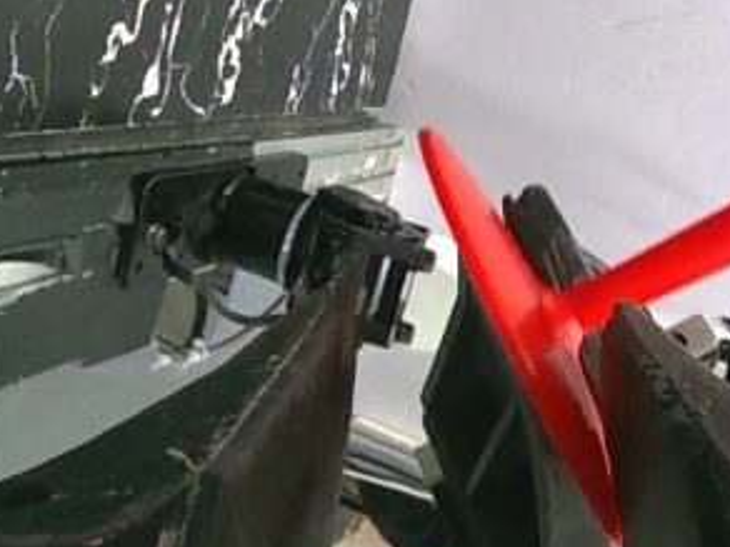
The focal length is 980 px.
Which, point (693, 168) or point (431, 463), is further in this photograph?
point (693, 168)

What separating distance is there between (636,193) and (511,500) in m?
0.649

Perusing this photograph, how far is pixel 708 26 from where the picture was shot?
76.9cm

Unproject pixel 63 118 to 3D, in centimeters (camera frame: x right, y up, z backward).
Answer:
(-14.6, 7.6, -49.3)

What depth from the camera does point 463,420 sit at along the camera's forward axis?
22.5 centimetres

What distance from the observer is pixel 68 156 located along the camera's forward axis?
506 millimetres

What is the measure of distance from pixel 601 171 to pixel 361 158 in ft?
0.682

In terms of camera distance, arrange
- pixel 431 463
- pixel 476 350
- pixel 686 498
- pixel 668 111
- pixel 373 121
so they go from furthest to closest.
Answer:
pixel 373 121, pixel 668 111, pixel 431 463, pixel 476 350, pixel 686 498

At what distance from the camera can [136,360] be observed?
2.081 ft

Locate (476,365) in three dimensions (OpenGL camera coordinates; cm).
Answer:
(2.4, -2.0, -21.1)

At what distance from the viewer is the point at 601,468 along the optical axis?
0.429 ft

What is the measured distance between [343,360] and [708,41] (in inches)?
28.88

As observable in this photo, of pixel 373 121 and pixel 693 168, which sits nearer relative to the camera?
pixel 693 168

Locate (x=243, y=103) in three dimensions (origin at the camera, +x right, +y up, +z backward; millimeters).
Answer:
(-77, 111, -641)

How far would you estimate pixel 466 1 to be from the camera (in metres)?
0.851

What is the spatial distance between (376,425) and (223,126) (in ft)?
1.402

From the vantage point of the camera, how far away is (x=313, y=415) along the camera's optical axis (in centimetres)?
10.7

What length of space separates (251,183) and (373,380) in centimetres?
37.3

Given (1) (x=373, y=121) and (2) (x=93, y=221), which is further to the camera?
(1) (x=373, y=121)

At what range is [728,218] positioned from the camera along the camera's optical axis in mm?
151

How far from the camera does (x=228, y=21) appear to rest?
0.590m

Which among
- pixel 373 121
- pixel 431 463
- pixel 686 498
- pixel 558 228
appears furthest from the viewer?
pixel 373 121

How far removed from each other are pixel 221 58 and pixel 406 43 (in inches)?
12.31
